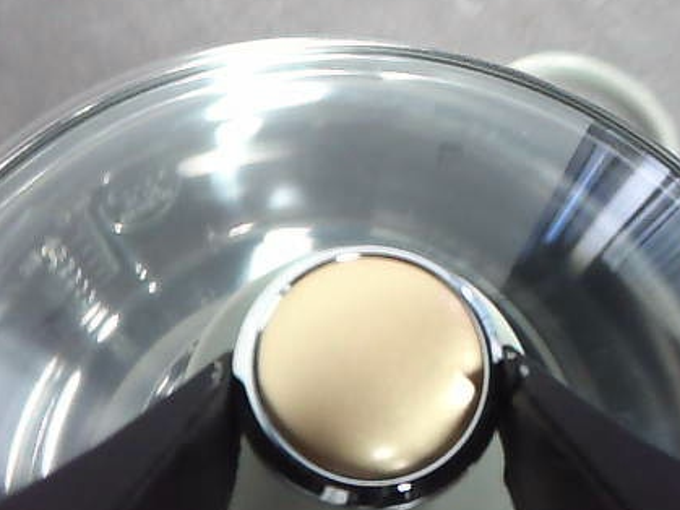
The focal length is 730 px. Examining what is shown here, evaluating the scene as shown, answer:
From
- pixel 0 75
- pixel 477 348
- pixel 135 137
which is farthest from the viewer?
pixel 0 75

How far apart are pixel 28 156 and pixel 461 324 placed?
132 millimetres

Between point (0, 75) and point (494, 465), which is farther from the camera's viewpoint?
point (0, 75)

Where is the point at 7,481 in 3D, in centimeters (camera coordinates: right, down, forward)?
(-8.4, 5.7, 19.4)

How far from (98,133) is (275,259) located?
0.061 m

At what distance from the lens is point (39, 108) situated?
381mm

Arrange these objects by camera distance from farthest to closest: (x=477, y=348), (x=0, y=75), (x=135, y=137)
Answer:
(x=0, y=75) > (x=135, y=137) > (x=477, y=348)

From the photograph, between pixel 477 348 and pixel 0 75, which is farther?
pixel 0 75

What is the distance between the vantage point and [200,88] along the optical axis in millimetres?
205

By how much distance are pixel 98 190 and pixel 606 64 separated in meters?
0.314

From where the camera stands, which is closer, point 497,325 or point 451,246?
point 497,325

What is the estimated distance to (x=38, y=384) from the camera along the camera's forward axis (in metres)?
0.202

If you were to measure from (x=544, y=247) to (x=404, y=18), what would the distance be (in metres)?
0.247

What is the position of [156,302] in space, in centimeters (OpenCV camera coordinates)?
(-5.3, 1.4, 21.7)

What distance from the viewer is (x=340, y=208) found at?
0.222 metres

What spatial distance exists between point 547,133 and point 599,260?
38 millimetres

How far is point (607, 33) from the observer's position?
1.376 ft

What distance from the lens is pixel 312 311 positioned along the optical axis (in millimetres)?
116

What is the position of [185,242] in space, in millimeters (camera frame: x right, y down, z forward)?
(-45, -4, 216)

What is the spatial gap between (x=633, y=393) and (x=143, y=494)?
15.3cm

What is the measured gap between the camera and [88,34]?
15.82 inches

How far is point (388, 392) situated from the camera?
0.109 metres

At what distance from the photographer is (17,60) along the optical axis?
1.289 feet
